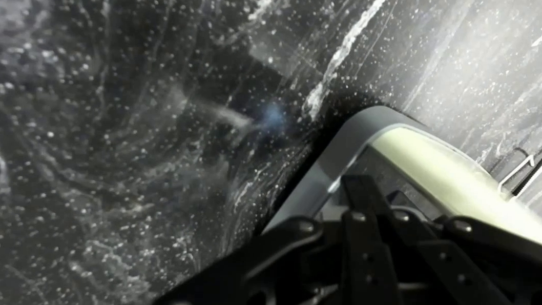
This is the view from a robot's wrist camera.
Question: How much distance separates the camera from the surface at (x=367, y=281)? Round it.
Answer: Roughly 9cm

Question: the depth at the surface at (x=130, y=40)? Round it.
Answer: Roughly 14cm

Question: What's farther from the viewpoint: the surface at (x=105, y=137) or the surface at (x=325, y=168)?
Answer: The surface at (x=325, y=168)

Question: Say the depth of the surface at (x=80, y=205). Round it.
Answer: Roughly 16cm

Question: What's the z-distance of the surface at (x=322, y=55) from the camera? Round it.
Answer: Roughly 18cm

Question: Tell me the distance from the viewpoint to the surface at (x=4, y=277). Round it.
Answer: Roughly 17cm

